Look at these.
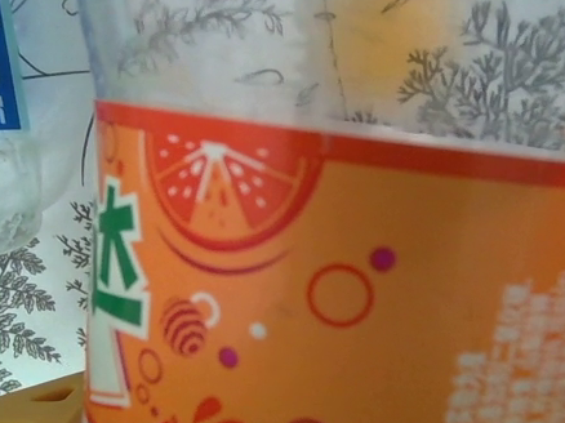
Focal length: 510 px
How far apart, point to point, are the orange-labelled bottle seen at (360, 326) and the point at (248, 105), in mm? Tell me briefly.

Estimated: 59 mm.

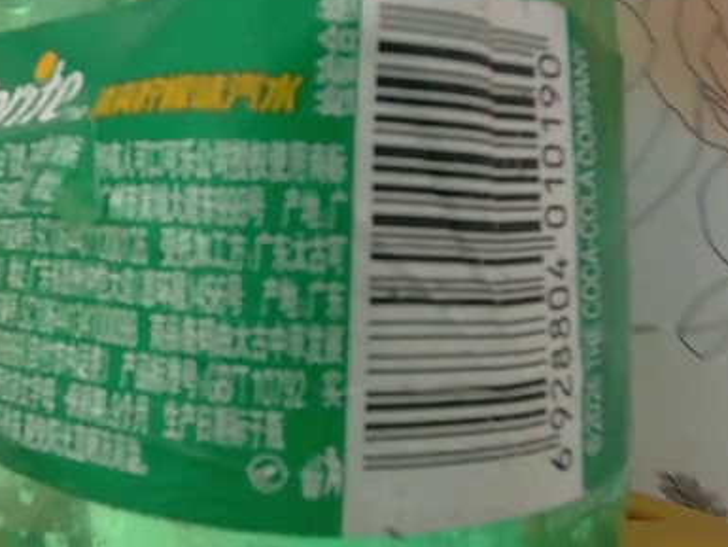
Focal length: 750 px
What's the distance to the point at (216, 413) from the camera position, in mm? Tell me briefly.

I'd say 53 mm.

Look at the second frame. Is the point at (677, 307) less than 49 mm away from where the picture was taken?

nope

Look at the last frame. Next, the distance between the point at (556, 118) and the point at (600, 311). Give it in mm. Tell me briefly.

Close to 17 mm.

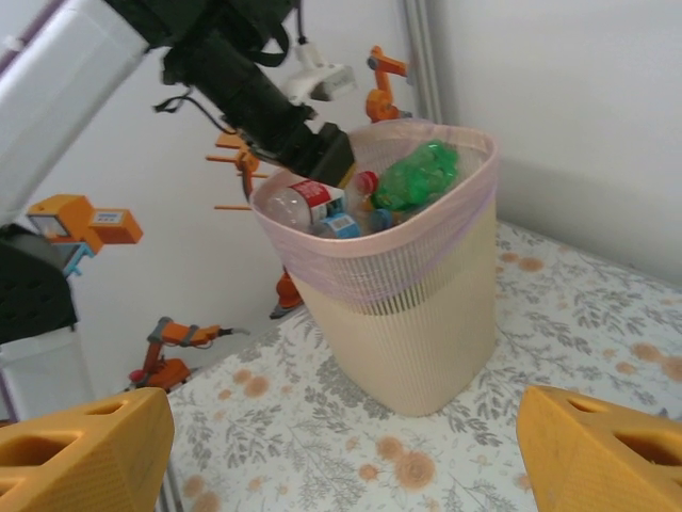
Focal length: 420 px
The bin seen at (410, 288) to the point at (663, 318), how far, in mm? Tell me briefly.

It's about 401 mm.

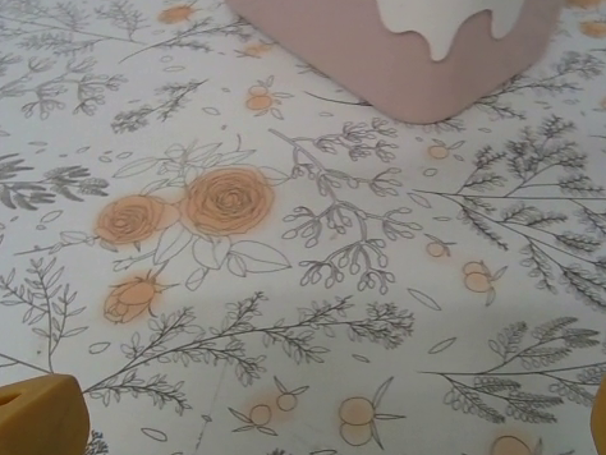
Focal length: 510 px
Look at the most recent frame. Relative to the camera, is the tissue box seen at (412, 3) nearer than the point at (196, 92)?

yep

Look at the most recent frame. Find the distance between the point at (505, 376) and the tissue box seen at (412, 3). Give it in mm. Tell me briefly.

About 138 mm apart.

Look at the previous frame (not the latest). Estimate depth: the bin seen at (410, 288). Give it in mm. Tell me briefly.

Somewhere near 403 mm.

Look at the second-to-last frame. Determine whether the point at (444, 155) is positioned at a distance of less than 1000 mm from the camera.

yep

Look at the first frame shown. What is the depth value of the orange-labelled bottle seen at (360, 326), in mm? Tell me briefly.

I'd estimate 45 mm.

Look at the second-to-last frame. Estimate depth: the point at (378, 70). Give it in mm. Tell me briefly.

The point at (378, 70) sits about 773 mm away.

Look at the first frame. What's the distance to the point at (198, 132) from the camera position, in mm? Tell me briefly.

I'd estimate 47 mm.

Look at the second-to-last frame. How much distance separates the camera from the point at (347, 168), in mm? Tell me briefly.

I'd estimate 439 mm.

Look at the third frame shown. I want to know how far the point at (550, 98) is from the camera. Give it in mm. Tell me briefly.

It's roughly 673 mm from the lens.

